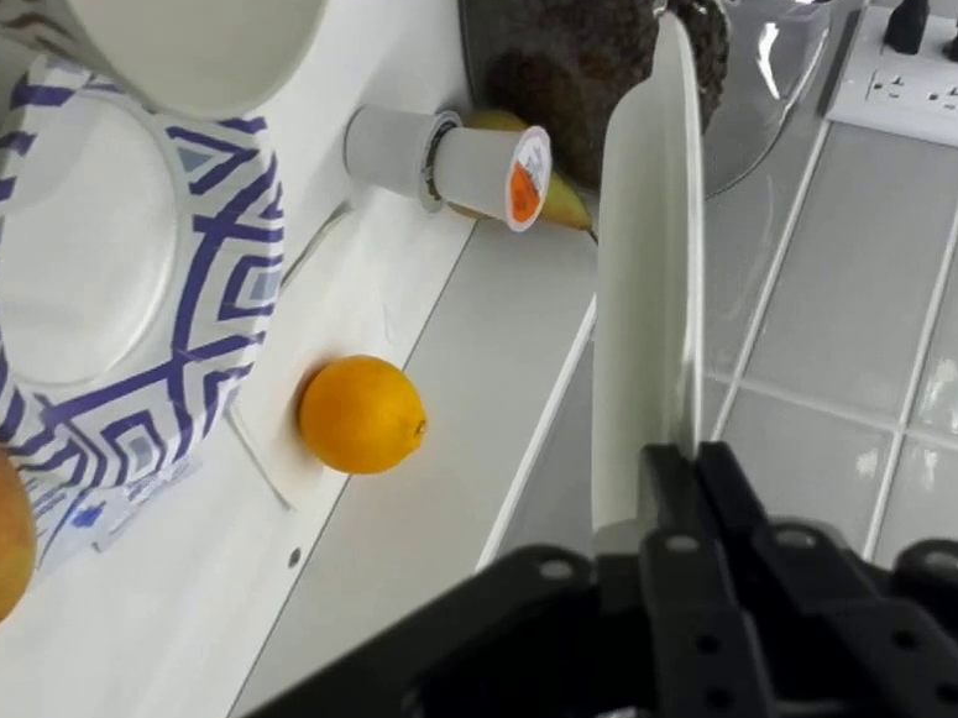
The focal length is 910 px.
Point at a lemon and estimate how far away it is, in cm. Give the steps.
Pixel: (362, 413)
Endpoints: (317, 373), (403, 458)
Size in the image = √((403 − 317)² + (458 − 373)²) = 121 px
True size ≈ 6.6 cm
Distance = focal length × true size / size in the image = 910 × 6.6 / 121 = 49.6 cm
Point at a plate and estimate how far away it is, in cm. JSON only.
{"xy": [648, 258], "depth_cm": 16.4}
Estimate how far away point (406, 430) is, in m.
0.487
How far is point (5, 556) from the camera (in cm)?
25.1
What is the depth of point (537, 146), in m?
0.443
